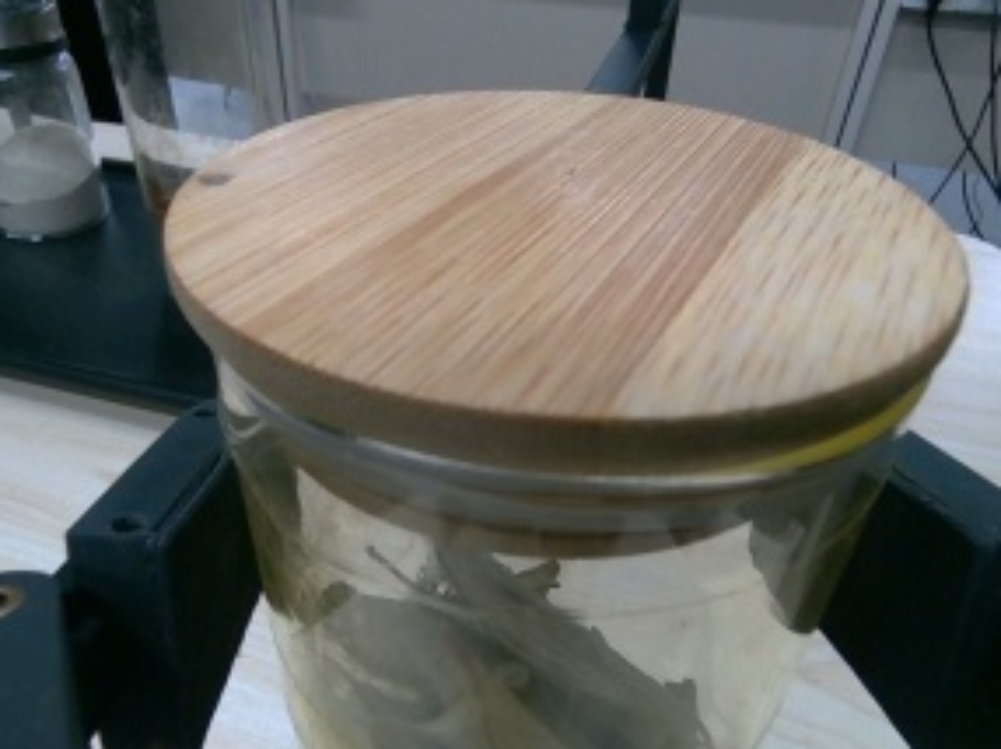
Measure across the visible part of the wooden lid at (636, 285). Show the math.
Actual size ≈ 6.3 cm
Edges: (171, 261), (964, 302)
Size in pixels = √((964 - 171)² + (302 - 261)²) = 794 px
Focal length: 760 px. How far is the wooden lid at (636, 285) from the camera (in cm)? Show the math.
Depth = focal length × actual size / size in pixels = 760 × 6.3 / 794 = 6.0 cm
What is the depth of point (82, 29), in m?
1.323
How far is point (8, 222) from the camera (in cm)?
38.9
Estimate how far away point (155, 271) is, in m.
0.371
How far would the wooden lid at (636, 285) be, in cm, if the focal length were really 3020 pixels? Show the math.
Depth = focal length × actual size / size in pixels = 3020 × 6.3 / 794 = 24.0 cm
